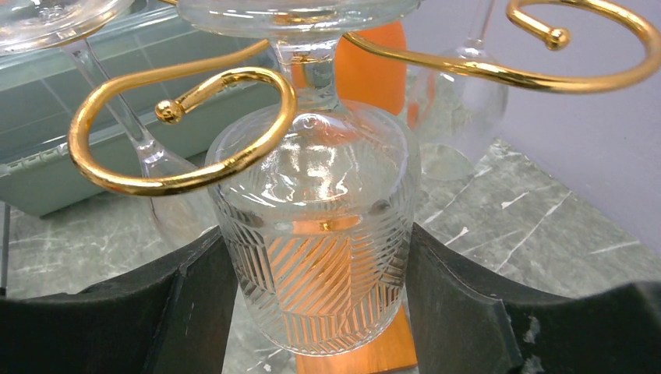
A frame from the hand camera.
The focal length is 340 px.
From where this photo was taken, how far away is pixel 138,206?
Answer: Maybe 49.7 centimeters.
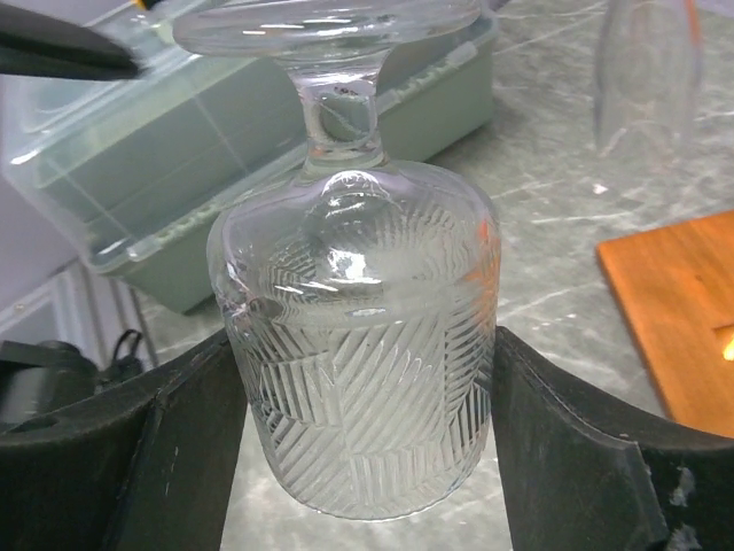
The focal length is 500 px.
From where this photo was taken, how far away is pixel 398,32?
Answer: Maybe 8.8 centimeters.
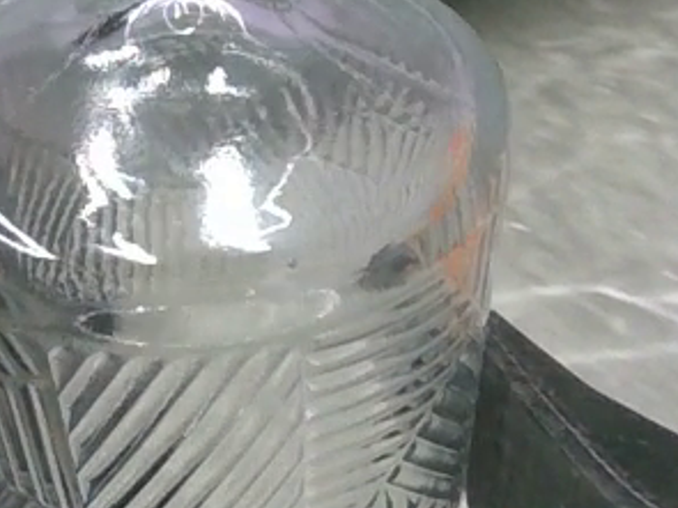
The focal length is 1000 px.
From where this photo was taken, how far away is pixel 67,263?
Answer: Maybe 9.4 centimeters.
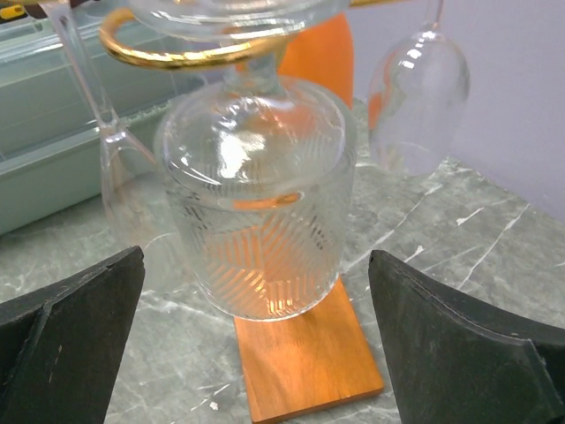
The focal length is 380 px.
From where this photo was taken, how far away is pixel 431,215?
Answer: Maybe 49.2 centimeters.
